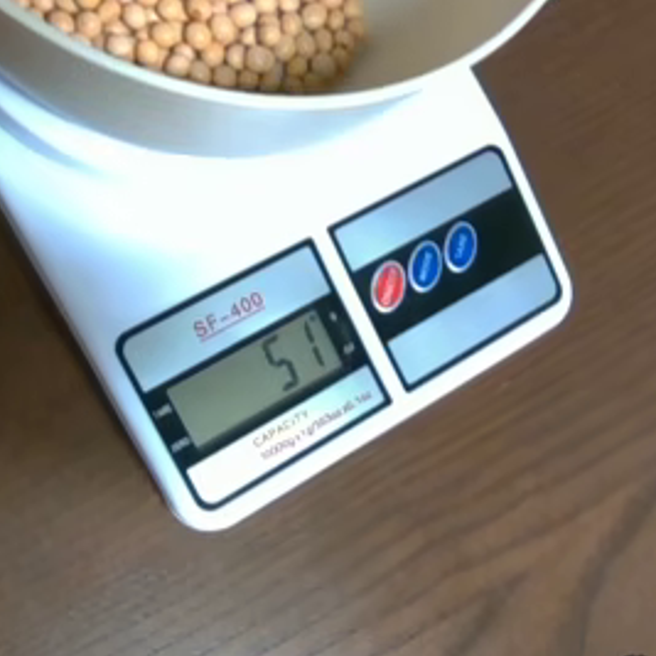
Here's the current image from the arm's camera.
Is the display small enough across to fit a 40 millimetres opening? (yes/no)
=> Yes
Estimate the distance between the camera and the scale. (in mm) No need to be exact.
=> Approximately 232 millimetres.
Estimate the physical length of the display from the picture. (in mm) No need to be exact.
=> Around 51 millimetres long.
